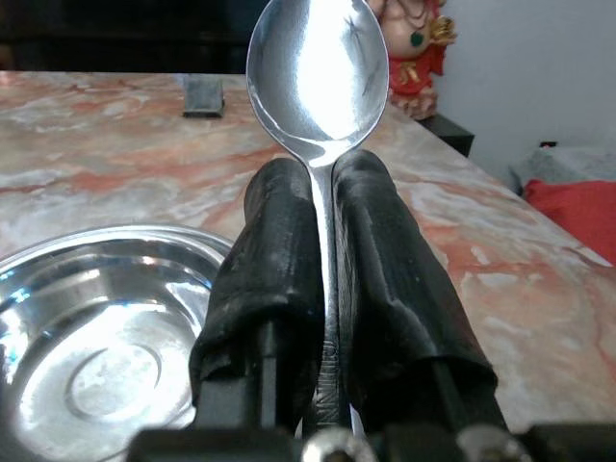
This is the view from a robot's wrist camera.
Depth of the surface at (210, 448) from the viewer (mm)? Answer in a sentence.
From where the picture was taken, the surface at (210, 448) is about 51 mm away.
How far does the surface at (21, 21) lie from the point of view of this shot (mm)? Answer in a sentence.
Measured from the camera, the surface at (21, 21) is 838 mm away.
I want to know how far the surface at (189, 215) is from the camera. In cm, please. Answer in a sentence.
The depth of the surface at (189, 215) is 30.9 cm.
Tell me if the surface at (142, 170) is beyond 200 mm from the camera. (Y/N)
Y
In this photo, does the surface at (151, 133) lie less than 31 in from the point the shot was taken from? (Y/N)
Y
